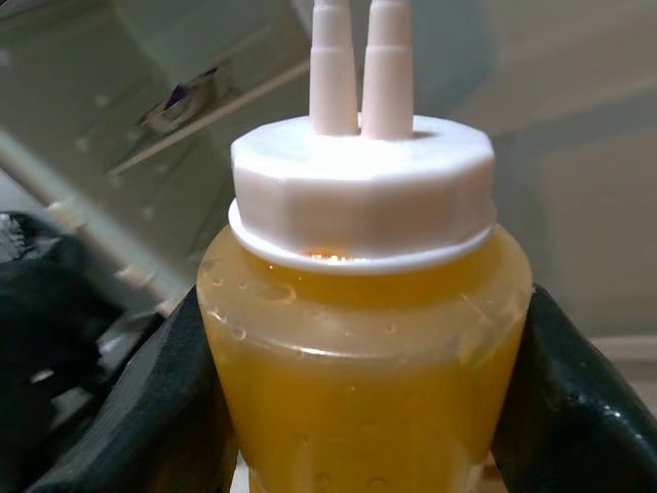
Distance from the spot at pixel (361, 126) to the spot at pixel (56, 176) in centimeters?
60.3 cm.
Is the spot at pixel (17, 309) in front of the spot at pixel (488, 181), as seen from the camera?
No.
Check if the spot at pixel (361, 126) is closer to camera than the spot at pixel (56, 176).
Yes.
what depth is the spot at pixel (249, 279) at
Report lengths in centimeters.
6.1 cm.
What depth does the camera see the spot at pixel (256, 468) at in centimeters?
6.7 cm.
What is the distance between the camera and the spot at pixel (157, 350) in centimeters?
6.0 cm.
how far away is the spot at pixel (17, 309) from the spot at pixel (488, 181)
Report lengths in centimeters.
106.2 cm.
